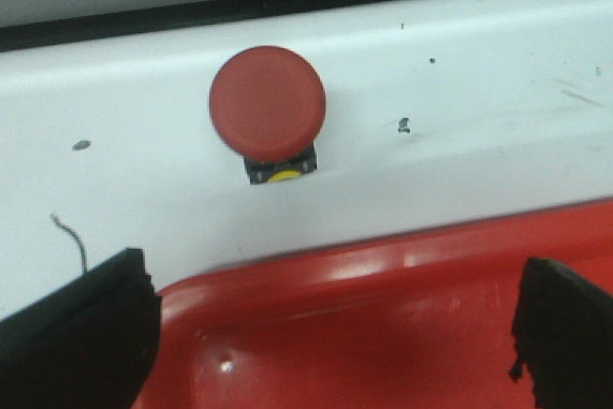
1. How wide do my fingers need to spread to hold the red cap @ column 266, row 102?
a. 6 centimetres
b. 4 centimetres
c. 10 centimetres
b. 4 centimetres
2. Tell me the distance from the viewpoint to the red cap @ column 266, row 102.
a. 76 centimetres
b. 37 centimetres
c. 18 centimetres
c. 18 centimetres
